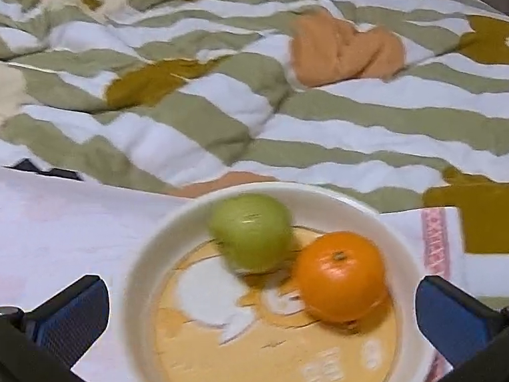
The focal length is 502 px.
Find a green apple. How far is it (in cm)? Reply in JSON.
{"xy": [251, 232], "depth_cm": 31.6}
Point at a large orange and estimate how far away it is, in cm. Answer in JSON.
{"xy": [340, 267], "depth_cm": 29.1}
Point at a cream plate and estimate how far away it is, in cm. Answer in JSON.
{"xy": [145, 273], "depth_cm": 32.0}
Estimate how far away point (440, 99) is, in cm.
79.0
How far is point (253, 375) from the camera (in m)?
0.285
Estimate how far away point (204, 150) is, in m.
0.692
